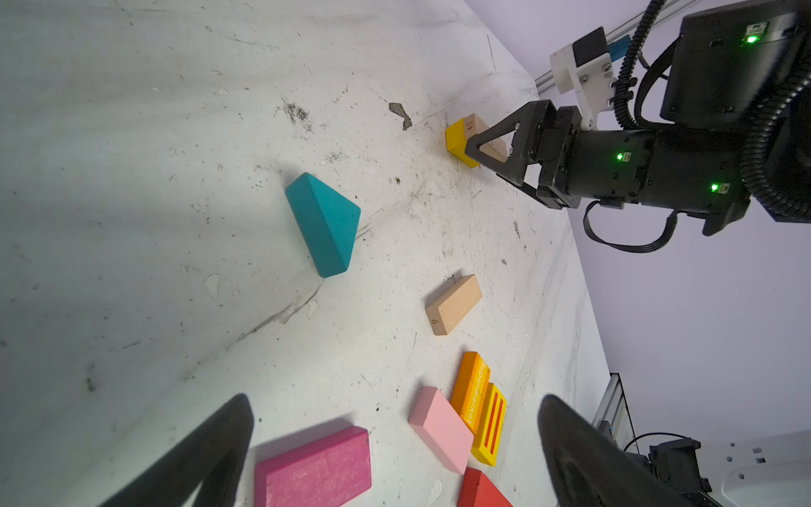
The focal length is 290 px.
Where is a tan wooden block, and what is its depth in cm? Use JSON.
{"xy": [446, 312], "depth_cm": 25.1}
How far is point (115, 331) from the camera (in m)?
0.117
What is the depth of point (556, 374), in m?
0.428
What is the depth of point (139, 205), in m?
0.131
